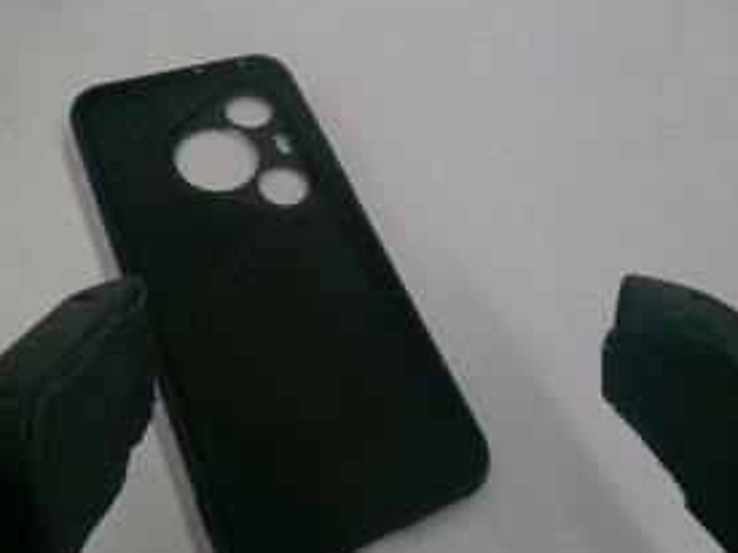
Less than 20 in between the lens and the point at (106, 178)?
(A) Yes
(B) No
(A)
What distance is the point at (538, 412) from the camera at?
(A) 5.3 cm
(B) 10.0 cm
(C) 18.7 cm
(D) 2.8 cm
(C)
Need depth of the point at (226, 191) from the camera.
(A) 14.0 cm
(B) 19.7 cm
(B)
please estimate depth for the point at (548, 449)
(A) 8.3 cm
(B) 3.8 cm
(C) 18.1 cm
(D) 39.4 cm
(C)
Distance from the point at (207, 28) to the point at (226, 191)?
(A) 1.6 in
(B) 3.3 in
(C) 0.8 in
(B)
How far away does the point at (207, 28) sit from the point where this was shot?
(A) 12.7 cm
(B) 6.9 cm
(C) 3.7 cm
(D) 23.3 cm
(D)
